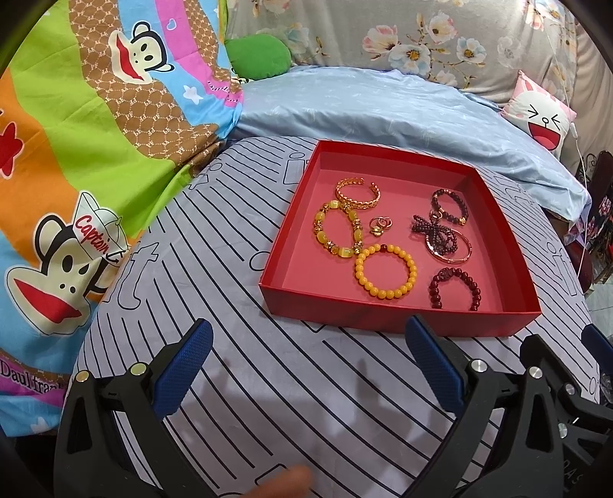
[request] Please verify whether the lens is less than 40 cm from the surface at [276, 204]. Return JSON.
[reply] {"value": true}
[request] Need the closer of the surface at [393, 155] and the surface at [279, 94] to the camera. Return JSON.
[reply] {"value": "surface at [393, 155]"}
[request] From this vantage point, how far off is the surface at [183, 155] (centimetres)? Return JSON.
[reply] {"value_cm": 35.5}
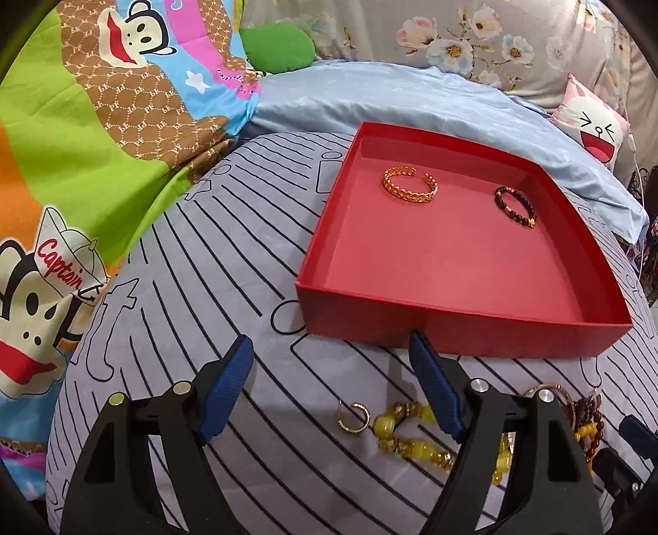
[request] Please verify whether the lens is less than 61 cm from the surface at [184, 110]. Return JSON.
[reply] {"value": true}
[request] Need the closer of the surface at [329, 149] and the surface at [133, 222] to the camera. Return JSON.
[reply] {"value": "surface at [133, 222]"}
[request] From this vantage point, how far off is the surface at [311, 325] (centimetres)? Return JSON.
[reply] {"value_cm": 13.5}
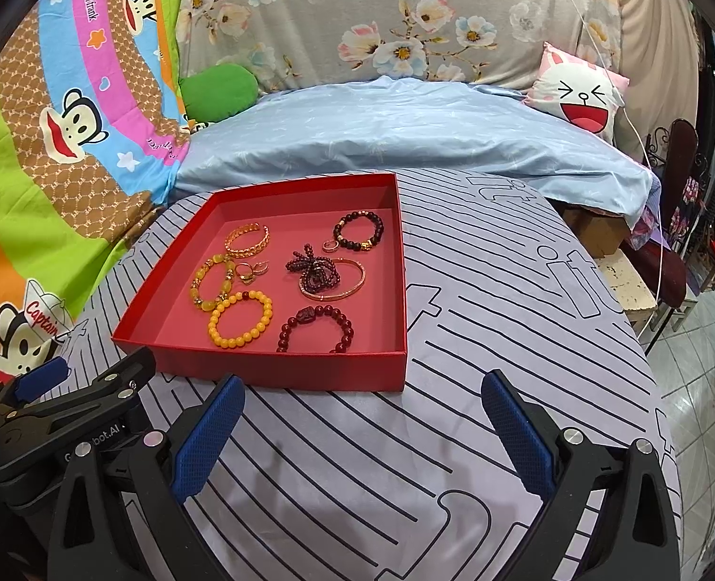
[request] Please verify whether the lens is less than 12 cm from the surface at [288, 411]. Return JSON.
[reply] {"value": false}
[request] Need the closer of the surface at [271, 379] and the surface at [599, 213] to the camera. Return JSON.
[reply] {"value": "surface at [271, 379]"}
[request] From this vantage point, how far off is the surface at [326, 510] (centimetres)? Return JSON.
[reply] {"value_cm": 13.9}
